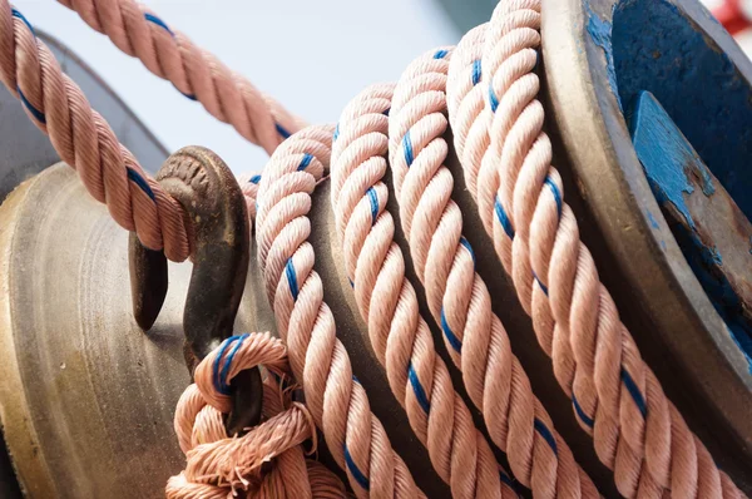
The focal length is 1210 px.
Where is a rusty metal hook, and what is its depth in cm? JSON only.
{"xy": [209, 267], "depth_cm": 58.2}
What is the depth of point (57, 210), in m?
0.707
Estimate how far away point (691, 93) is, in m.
0.722
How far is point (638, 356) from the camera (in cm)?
52.8
